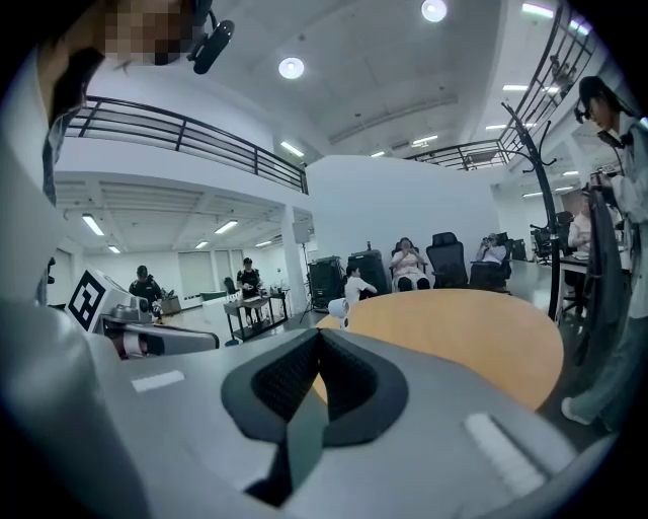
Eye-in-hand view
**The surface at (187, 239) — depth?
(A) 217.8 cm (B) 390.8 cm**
(B) 390.8 cm

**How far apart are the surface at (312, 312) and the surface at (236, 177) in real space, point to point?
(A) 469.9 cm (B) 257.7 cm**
(B) 257.7 cm

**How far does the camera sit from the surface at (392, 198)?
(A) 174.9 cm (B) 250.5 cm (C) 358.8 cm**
(B) 250.5 cm

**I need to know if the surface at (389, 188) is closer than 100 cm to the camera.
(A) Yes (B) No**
(B) No

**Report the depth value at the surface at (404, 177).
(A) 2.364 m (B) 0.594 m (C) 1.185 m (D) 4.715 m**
(A) 2.364 m

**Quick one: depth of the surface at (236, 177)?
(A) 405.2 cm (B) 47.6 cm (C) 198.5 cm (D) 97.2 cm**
(C) 198.5 cm

